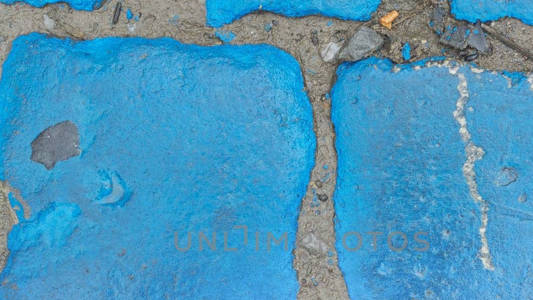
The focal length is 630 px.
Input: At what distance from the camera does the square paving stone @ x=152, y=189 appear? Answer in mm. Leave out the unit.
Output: 197
